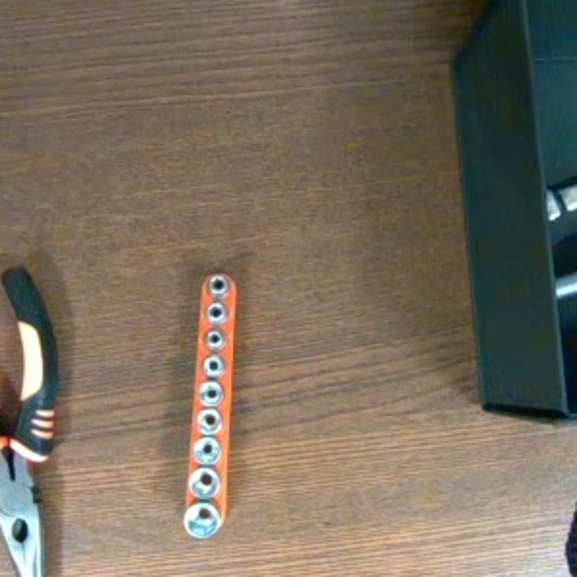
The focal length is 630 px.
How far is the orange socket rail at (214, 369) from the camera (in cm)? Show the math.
True size ≈ 12.0 cm
Edges: (204, 537), (220, 273)
Size in the image = √((220 − 204)² + (537 − 273)²) = 264 px
Distance from the camera = focal length × true size ÷ size in the image = 630 × 12.0 ÷ 264 = 28.6 cm
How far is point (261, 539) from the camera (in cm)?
30.0
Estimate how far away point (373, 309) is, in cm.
31.4
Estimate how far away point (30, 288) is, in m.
0.30
